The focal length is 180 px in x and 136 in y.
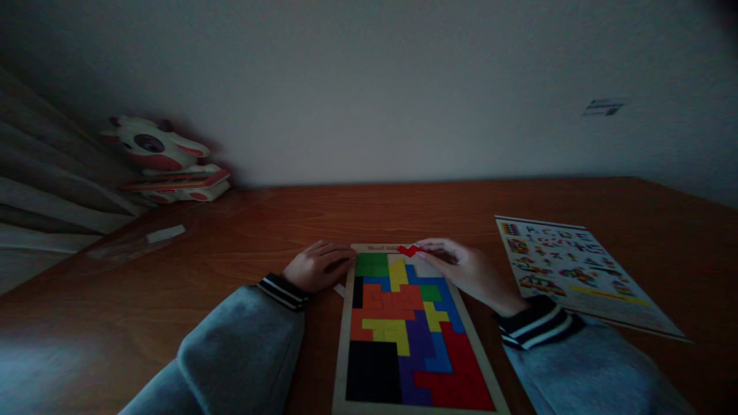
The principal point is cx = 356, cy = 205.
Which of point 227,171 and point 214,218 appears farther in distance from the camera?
point 227,171

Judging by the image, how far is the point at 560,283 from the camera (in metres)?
0.29

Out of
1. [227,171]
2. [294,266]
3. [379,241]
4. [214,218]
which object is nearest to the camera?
[294,266]

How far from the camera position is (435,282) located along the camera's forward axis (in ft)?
0.96

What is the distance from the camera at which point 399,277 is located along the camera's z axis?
0.998 ft

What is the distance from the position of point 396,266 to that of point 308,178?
44.0cm

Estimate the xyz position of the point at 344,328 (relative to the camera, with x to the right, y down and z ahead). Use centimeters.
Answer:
(-1.7, 22.6, 24.6)

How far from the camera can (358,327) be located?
0.811ft

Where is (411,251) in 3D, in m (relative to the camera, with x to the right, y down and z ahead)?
(0.095, 0.108, 0.315)

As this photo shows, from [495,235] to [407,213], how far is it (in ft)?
0.63

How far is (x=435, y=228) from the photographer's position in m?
0.40

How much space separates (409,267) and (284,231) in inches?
11.85

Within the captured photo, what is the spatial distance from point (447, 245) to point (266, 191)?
566 millimetres

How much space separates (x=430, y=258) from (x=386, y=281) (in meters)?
0.09

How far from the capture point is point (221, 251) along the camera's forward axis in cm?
40.2

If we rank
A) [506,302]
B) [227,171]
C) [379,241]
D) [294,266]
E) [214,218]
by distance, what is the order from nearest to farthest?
1. [506,302]
2. [294,266]
3. [379,241]
4. [214,218]
5. [227,171]

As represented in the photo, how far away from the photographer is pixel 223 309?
234 millimetres

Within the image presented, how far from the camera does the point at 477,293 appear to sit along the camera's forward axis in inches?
9.15

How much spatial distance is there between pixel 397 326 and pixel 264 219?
0.42 m

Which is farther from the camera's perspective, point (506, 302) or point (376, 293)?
point (376, 293)

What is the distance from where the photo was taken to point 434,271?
30.8 centimetres

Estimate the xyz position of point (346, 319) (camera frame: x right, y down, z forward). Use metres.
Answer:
(-0.016, 0.217, 0.255)
